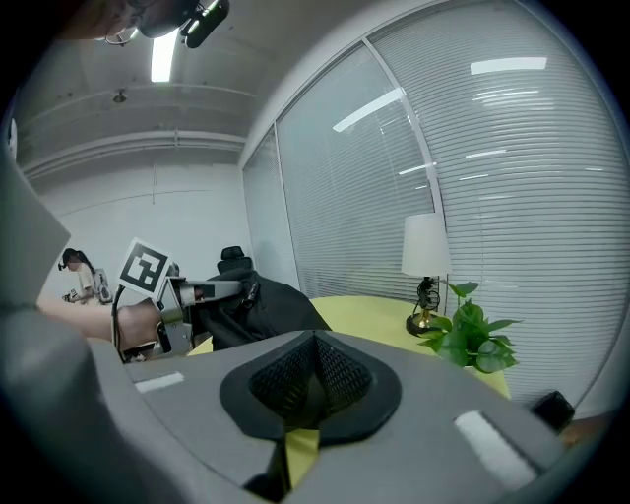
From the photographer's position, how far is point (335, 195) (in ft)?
2.959

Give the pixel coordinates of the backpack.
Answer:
(271, 308)

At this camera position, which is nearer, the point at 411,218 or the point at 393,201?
the point at 411,218

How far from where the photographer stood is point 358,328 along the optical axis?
0.538m

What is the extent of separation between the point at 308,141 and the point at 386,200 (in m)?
0.774

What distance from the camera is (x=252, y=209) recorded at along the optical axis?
1917 mm

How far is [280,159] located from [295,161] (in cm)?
26.4

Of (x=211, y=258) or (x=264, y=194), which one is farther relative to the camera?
(x=211, y=258)

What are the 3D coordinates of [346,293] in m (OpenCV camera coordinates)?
(0.207, 0.281, 0.971)

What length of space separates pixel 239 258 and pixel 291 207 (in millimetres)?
1331

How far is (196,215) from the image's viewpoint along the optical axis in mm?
1789

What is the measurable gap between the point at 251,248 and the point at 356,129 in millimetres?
2023

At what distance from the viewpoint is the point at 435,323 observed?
10.61 inches

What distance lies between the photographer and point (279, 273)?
5.318ft

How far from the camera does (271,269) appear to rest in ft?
5.765

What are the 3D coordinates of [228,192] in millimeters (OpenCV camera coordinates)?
(-1396, -956, 2077)

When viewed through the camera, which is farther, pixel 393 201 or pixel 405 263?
pixel 393 201

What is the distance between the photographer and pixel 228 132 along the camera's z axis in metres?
1.923
